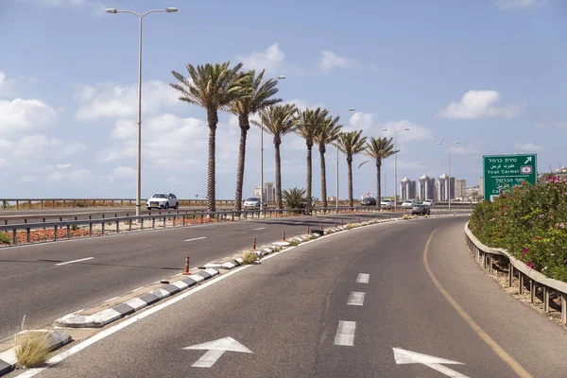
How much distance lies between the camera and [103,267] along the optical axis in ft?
52.4

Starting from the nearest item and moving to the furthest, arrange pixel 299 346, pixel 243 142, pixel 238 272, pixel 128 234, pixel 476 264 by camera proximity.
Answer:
1. pixel 299 346
2. pixel 238 272
3. pixel 476 264
4. pixel 128 234
5. pixel 243 142

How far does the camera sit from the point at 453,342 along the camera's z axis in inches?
329

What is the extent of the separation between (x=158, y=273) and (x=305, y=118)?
5345 cm

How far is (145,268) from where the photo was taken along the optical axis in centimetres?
1598

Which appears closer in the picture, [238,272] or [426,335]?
[426,335]

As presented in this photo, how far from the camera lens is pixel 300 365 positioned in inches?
270

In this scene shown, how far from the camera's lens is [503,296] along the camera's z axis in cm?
1318

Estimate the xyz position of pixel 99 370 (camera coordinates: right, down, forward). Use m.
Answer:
(-1.95, 1.93, 6.46)

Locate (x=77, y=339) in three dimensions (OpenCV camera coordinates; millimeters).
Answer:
(-2675, 1962, 7930)

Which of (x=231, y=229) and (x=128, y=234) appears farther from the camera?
(x=231, y=229)

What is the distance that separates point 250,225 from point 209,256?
20.3 metres

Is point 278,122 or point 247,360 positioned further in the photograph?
point 278,122

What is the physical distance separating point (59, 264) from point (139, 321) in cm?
837

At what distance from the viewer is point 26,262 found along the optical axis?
1686cm

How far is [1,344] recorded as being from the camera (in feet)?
24.6

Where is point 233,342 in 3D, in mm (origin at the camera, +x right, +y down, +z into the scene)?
(-643, 1992, 7902)

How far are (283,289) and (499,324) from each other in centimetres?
463

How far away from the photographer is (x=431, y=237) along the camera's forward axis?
34.0 meters

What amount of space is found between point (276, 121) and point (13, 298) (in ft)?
169

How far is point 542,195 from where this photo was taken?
14.0 meters

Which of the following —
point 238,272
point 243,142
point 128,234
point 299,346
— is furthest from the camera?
point 243,142

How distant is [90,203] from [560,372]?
7077cm
